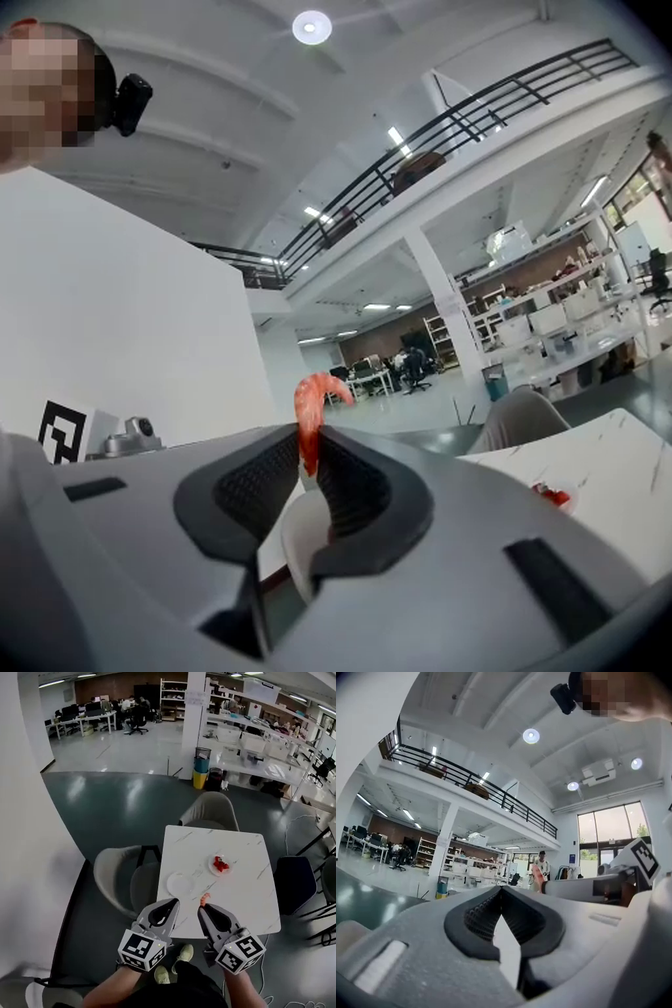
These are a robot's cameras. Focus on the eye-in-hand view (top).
The estimated depth of the point at x=188, y=217 from the camera is 3.80 m.
The point at x=459, y=227 has a depth from the camera of 2.82 m.
The real-world distance between the point at x=188, y=217 and the point at x=211, y=407 is approximately 5.53 m.
The camera sees the point at x=211, y=175 at a depth of 3.12 m.
